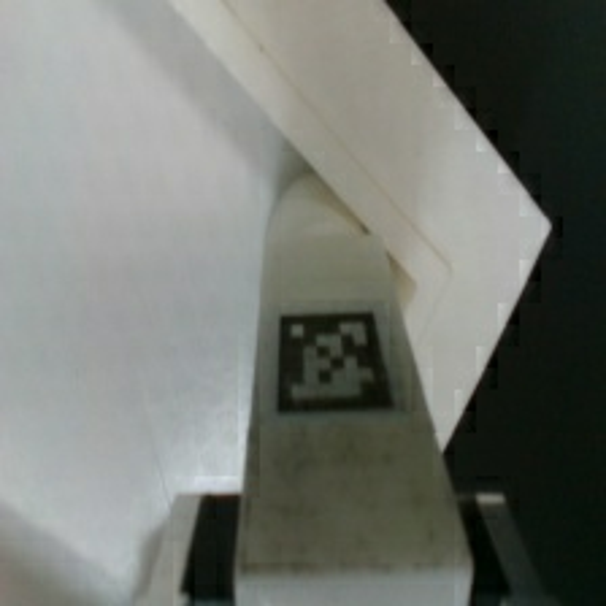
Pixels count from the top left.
Q1. Estimate the distance from the camera to the surface at 434,274.
A1. roughly 117 mm

Q2. Estimate the distance from the camera to the surface at 296,445.
A2. roughly 64 mm

Q3. Estimate the distance from the camera to the surface at 50,366.
A3. roughly 144 mm

Q4. Estimate the distance from the camera to the surface at 79,450.
A4. roughly 152 mm

Q5. Estimate the distance from the camera to the surface at 12,309.
A5. roughly 138 mm

